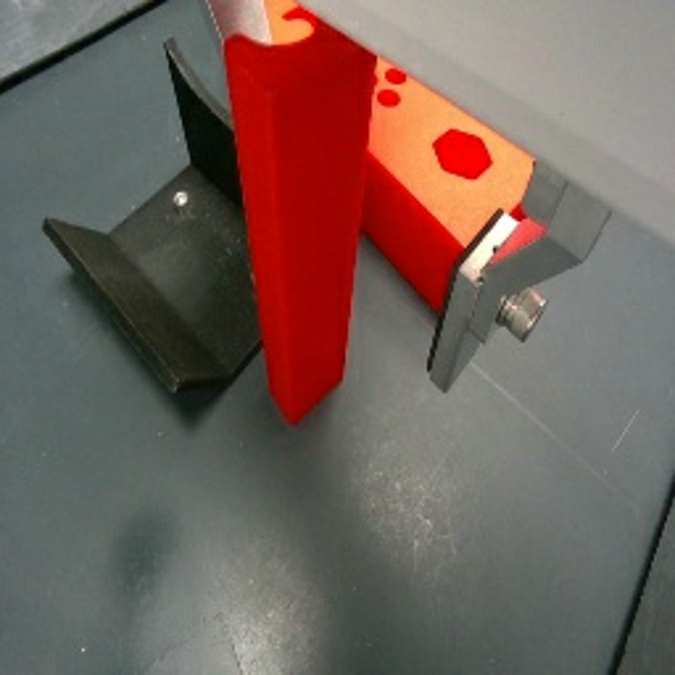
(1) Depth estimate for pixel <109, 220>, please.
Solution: I'd say 11.1 inches.
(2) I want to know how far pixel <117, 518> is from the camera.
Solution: Maybe 8.0 inches.
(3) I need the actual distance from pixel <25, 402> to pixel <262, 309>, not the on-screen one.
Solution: 5.9 inches or so.
